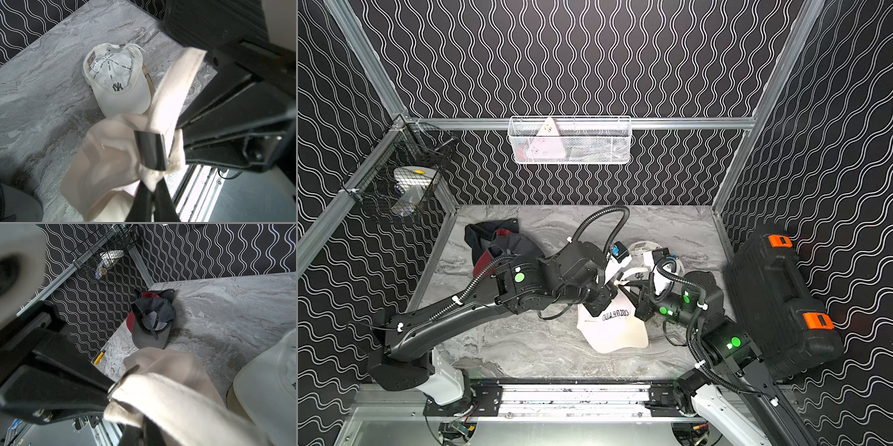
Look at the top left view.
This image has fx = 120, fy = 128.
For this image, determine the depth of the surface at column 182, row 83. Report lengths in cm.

6.7 cm

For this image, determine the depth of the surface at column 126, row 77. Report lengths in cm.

42.8 cm

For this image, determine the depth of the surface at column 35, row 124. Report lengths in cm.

39.8 cm

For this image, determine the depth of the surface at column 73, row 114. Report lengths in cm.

41.1 cm

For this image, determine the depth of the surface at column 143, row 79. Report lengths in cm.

40.8 cm

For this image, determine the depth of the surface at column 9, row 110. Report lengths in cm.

40.6 cm

